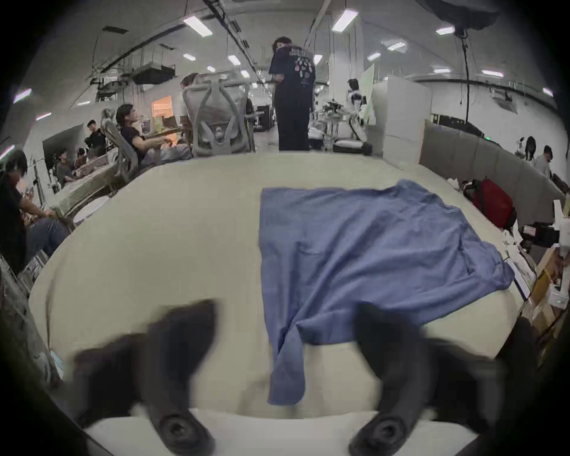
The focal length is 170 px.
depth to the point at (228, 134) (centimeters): 112.8
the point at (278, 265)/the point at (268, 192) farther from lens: point at (268, 192)
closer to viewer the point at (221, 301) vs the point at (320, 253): point at (221, 301)
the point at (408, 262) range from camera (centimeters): 24.9
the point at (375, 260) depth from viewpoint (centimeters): 25.7
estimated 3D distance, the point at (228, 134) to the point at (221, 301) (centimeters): 126.9
